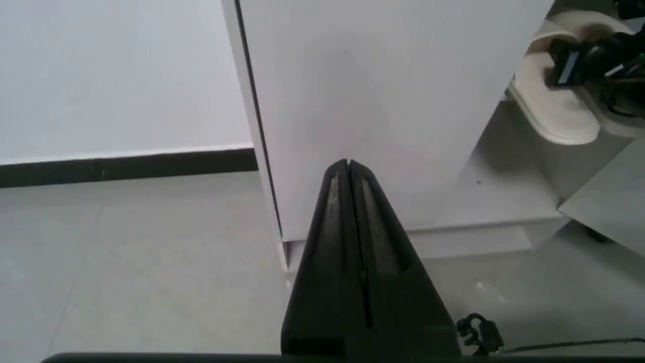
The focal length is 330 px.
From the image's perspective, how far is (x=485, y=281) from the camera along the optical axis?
1.746 ft

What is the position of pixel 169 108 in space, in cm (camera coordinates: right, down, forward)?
(-24.2, -12.6, 53.0)

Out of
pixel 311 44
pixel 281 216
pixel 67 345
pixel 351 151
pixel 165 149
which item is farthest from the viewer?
pixel 165 149

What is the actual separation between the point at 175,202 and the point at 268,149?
38.5cm

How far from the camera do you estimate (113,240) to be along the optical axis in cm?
56.4

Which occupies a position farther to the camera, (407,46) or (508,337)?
(508,337)

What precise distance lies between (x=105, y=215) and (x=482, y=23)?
0.640 meters

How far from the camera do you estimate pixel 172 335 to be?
18.97 inches

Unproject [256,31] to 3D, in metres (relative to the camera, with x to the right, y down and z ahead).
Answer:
(-0.041, -0.100, 0.213)

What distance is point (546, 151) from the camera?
48.1 centimetres

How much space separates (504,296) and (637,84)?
0.362 meters

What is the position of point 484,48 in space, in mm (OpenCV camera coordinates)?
(121, -101, 240)

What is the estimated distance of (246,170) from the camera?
63.9 cm

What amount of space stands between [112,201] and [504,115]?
71.4 centimetres

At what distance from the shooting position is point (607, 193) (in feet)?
1.310

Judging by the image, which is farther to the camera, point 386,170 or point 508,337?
point 508,337

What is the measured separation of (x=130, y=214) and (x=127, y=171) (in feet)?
0.267

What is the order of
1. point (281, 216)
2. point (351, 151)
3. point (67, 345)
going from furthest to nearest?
point (67, 345) → point (281, 216) → point (351, 151)

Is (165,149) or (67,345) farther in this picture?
(165,149)

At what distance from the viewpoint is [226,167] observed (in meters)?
0.627

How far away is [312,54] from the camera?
231mm

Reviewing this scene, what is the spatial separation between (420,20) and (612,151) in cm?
32.1

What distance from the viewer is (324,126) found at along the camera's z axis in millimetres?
282
